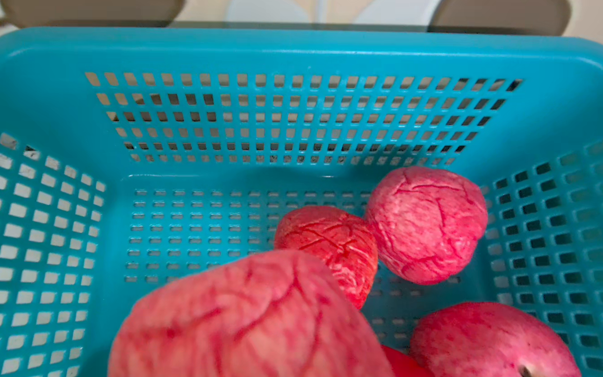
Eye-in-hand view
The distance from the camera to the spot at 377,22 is 20.1 centimeters.
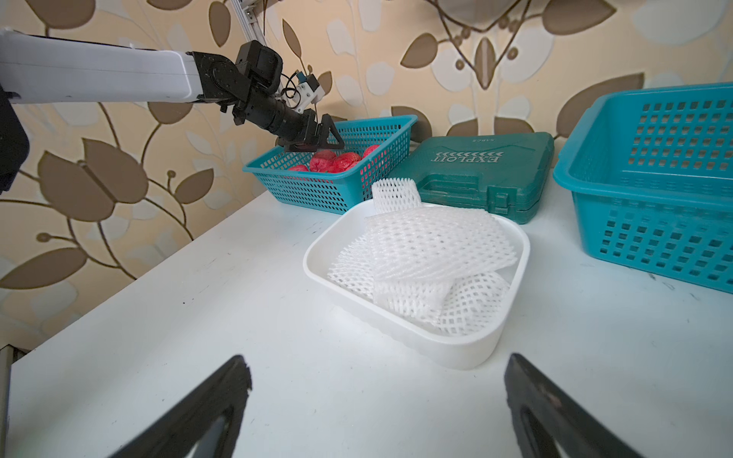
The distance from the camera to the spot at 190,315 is 41.1 centimeters.
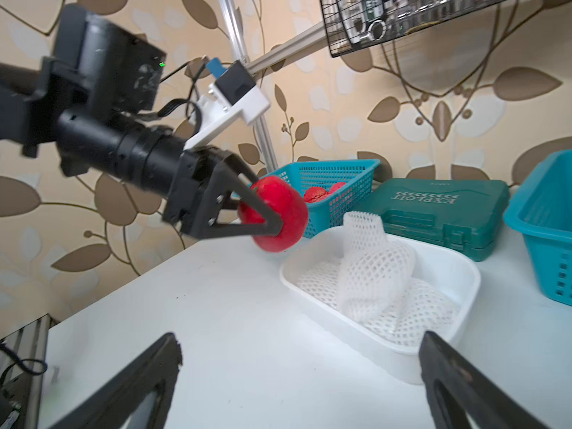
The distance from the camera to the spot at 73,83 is 21.9 centimeters.
